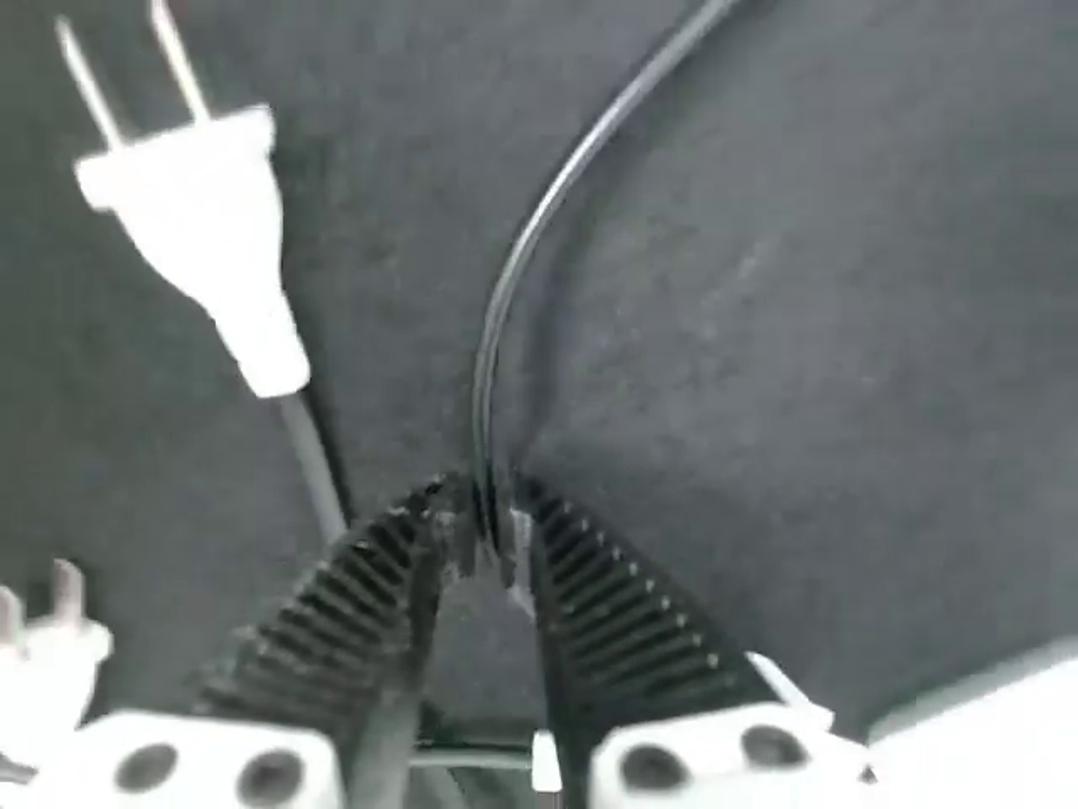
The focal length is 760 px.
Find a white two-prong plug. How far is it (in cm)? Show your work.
Pixel: (194, 203)
Endpoints: (113, 213), (278, 189)
Span in the image = √((278 − 113)² + (213 − 189)²) = 167 px
Real span ≈ 2.3 cm
Depth = focal length × real span ÷ span in the image = 760 × 2.3 ÷ 167 = 10.5 cm
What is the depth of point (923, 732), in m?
0.15
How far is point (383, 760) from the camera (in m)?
0.09
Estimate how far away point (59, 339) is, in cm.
12.6
